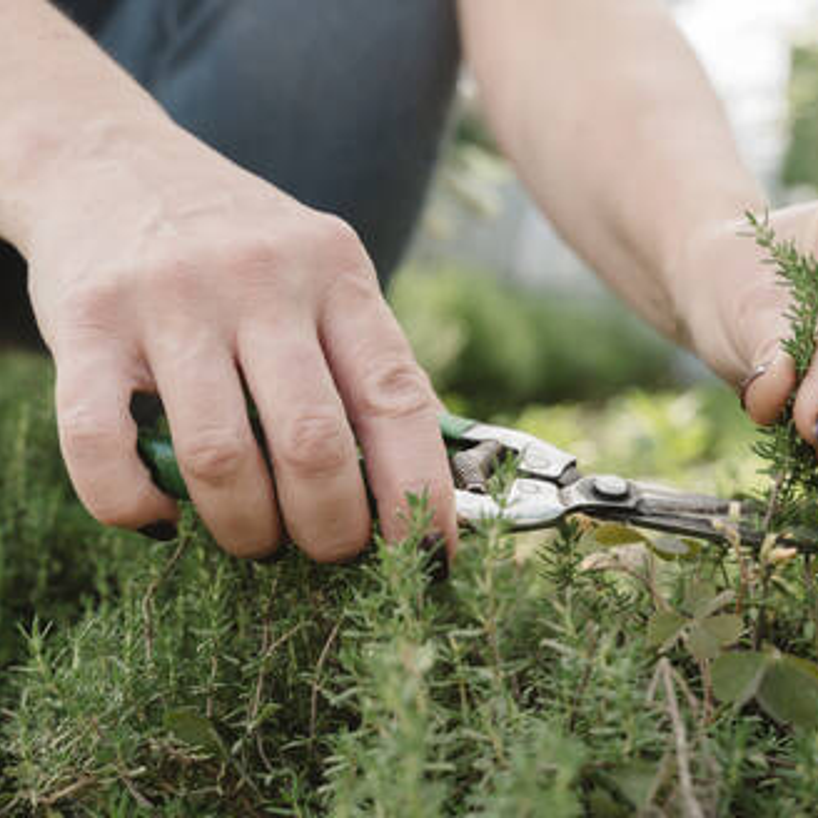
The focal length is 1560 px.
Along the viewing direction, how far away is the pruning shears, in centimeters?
45.2
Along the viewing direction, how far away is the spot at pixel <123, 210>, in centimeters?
43.3
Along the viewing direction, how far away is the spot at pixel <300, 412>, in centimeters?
41.1
